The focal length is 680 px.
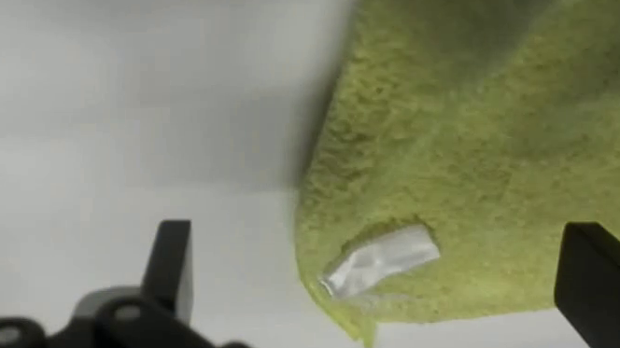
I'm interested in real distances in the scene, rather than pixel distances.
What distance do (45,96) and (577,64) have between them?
136mm

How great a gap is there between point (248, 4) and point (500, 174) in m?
0.085

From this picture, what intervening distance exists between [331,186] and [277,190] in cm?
1.9

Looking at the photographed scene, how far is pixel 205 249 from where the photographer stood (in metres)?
0.232

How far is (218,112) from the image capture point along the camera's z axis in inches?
7.22

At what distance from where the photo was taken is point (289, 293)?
0.821 feet

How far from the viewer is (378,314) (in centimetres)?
25.3

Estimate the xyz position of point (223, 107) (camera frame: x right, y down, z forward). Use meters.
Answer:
(-0.023, -0.018, 0.182)

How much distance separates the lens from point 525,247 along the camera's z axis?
217 millimetres

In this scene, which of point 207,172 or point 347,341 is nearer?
point 207,172

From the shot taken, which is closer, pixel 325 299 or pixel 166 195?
pixel 166 195

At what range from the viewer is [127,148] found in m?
0.196

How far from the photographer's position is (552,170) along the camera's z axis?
0.627 ft

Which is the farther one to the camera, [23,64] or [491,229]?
[491,229]

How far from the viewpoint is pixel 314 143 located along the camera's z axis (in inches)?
7.48

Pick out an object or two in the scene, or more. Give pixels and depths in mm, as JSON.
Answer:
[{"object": "white tag", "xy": [382, 259], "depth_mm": 226}, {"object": "green towel", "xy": [582, 109], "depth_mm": 176}]

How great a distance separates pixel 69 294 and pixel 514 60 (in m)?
0.185

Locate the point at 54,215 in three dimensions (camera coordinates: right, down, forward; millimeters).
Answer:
(-85, 14, 222)
